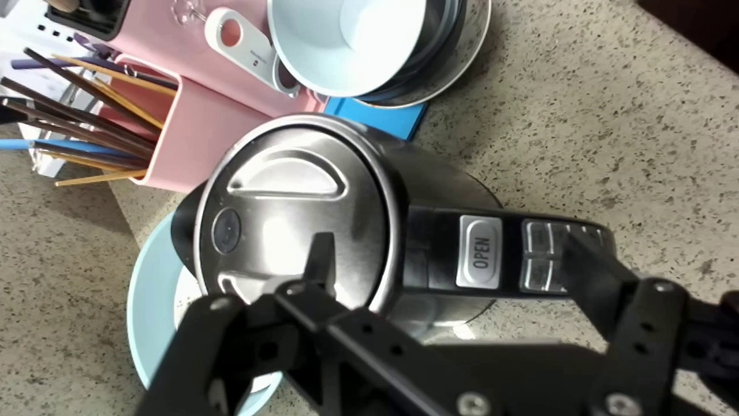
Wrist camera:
Tell me how wide the silver OPEN button at (481, 252) is. Answer in mm. Number only.
17
Need the farther of the silver OPEN button at (481, 252) and the pink utensil holder at (196, 133) from the camera.
pink utensil holder
Length of the silver OPEN button at (481, 252)? Answer in mm. Number only.
29
what is distance between the pink utensil holder at (196, 133) and the silver OPEN button at (481, 252)
Answer in mm. Number only.
293
